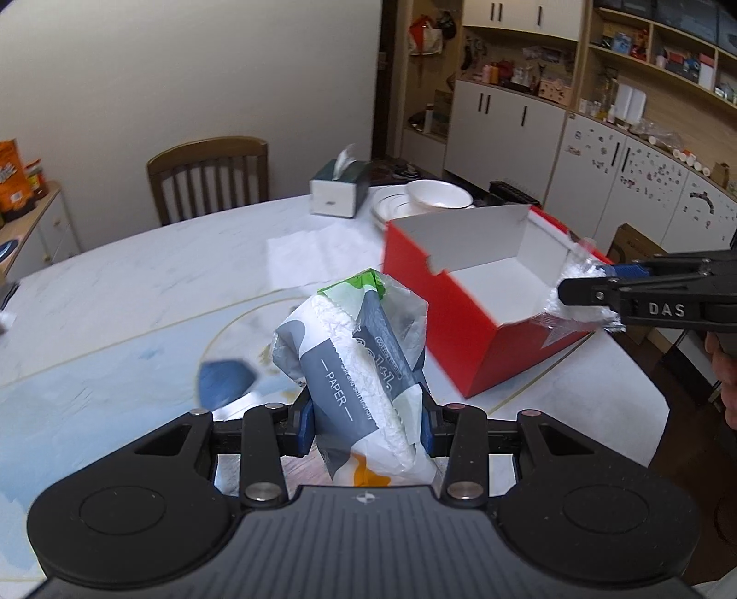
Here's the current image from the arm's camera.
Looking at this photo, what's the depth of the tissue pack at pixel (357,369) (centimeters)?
That's 12.1cm.

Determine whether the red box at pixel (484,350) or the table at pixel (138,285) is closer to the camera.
The red box is closer to the camera.

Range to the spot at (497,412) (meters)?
Approximately 0.340m.

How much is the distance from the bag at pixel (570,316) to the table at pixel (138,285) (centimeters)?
About 56.3cm, straight-line.

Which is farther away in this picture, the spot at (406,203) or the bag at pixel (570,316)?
The spot at (406,203) is the farther one.

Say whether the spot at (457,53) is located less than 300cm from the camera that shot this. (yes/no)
Yes

